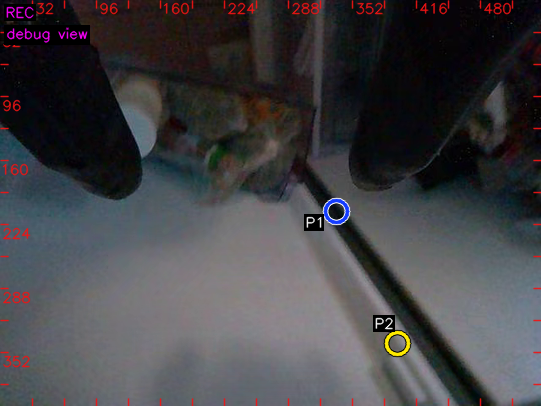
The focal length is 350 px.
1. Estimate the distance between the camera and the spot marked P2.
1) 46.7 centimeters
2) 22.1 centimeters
2)
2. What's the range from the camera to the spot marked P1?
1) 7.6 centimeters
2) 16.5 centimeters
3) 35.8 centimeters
3)
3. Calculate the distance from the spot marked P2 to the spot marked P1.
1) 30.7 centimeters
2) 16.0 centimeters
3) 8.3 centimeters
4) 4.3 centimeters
2)
